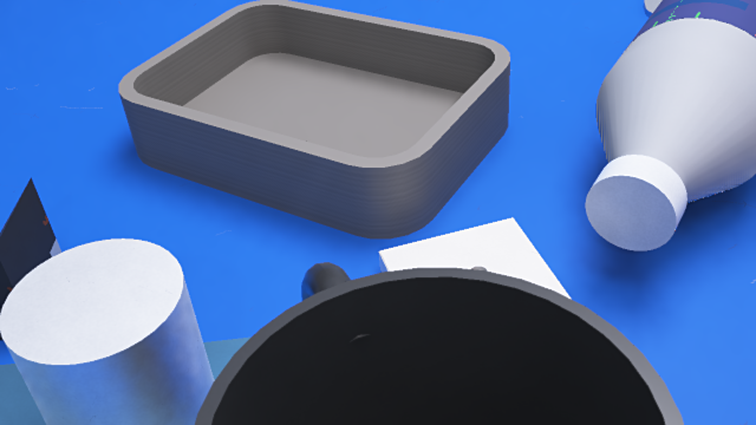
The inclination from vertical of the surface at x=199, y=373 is 0 deg.
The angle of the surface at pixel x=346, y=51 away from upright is 0 deg.
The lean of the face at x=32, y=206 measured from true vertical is 0 deg.
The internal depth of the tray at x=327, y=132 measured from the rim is 28mm.
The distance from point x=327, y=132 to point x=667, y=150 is 156mm.
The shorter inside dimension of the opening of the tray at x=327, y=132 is 101mm.
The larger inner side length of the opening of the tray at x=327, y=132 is 142mm.
